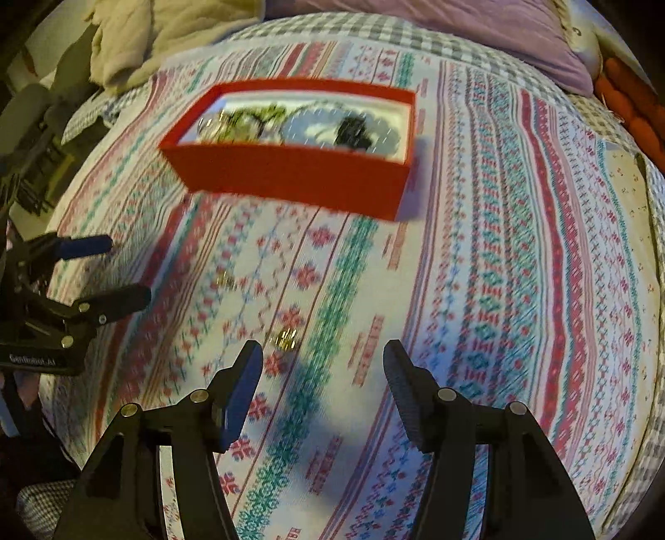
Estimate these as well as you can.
Query: Point to a gold earring, then give the depth in cm. Return JSON.
Result: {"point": [284, 338], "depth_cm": 15.7}
Query: Depth of the spot at pixel 210,307 from the viewer? Report lengths in cm. Return JSON.
Result: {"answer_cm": 16.7}
Query: How much distance separates the camera from the spot at pixel 274,82? Report lengths in cm. Return JSON.
Result: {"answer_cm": 17.6}
Query: Find the bedspread. Give the pixel, then the depth in cm. Return JSON.
Result: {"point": [498, 290], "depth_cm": 15.1}
Query: Is the red box seen at 290,178 more than 7.9cm from where the picture was taken? Return JSON.
Result: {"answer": true}
